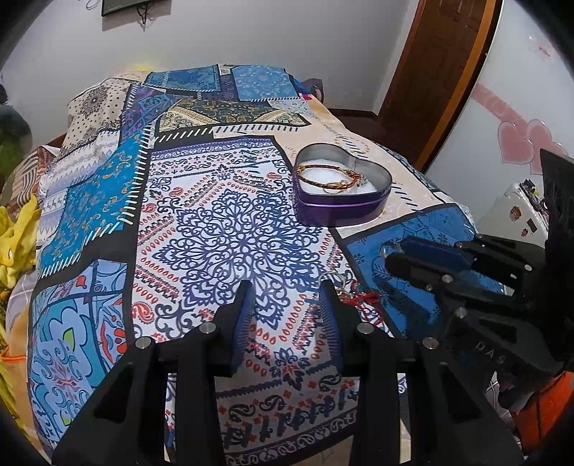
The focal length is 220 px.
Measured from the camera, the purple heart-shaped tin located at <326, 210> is 18 cm away.
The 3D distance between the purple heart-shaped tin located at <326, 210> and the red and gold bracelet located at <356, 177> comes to 5 cm.
